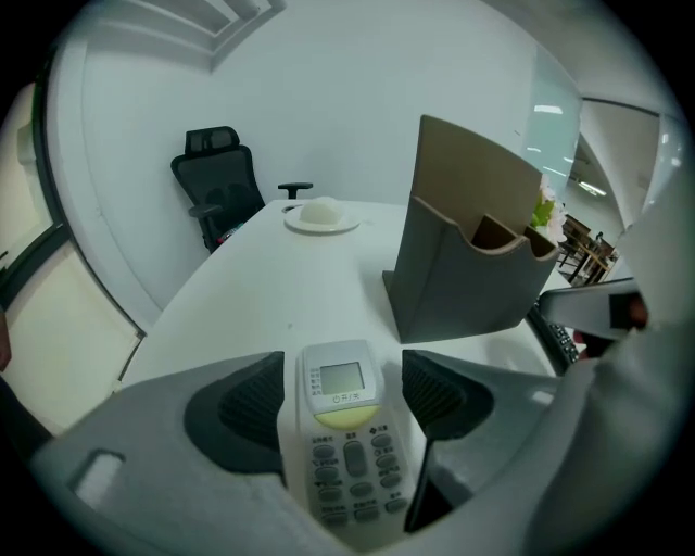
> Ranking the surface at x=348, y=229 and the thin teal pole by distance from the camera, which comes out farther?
Not in the image
> Tell me which of the black office chair and the surface at x=395, y=361 is more distant from the lens.
black office chair
> depth from camera for the surface at x=452, y=201
[cm] Digits only.
11.6
> Estimate, in the real 3D scene, the distance from the surface at x=441, y=349 to the surface at x=379, y=185. [cm] Digits only.
116.1
